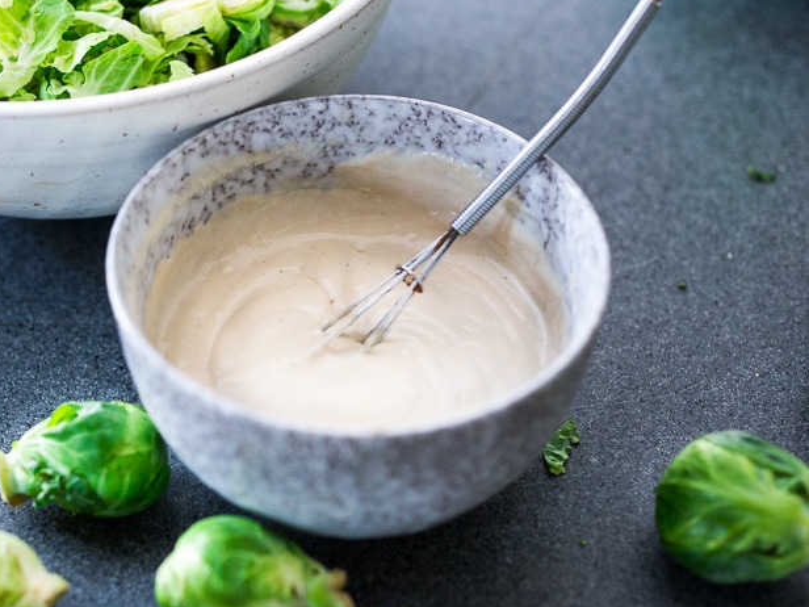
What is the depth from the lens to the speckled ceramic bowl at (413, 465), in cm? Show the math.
Edges: (105, 289), (610, 289)
True size parallel to the image plane ≈ 12.3 cm
Apparent size = 610 − 105 = 505 px
Focal length ≈ 1980 px
Distance = focal length × true size / apparent size = 1980 × 12.3 / 505 = 48.2 cm
